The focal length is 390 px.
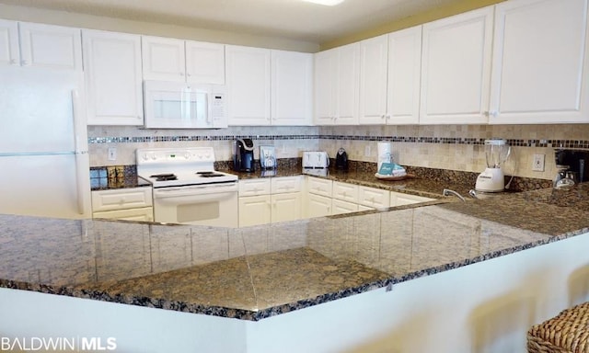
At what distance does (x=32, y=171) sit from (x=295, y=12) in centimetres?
230

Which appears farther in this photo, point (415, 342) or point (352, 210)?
point (352, 210)

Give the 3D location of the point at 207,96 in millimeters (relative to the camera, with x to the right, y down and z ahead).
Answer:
(-814, -746, 3656)

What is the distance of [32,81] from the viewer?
2475mm

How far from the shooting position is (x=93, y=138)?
11.5ft

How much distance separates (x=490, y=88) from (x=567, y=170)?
2.21 feet

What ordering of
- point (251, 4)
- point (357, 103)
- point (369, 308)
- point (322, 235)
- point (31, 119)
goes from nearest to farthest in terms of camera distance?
point (369, 308) < point (322, 235) < point (31, 119) < point (251, 4) < point (357, 103)

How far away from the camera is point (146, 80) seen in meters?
3.39

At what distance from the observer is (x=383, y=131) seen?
153 inches

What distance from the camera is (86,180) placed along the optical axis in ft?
8.88

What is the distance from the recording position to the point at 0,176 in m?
2.43

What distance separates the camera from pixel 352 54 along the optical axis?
145 inches

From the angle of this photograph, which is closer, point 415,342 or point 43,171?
point 415,342

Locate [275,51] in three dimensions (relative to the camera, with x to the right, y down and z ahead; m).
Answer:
(-0.19, -1.28, 3.98)

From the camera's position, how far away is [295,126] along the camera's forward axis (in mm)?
4426

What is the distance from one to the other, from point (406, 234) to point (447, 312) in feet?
0.82

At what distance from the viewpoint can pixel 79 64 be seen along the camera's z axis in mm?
3133

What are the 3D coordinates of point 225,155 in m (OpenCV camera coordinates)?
(-0.73, -0.22, 4.16)

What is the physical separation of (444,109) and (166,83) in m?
2.34

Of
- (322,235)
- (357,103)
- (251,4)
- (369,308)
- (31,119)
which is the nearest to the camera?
(369,308)

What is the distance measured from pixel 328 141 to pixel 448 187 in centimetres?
191

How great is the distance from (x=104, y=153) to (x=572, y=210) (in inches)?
138

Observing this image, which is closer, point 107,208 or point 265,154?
point 107,208
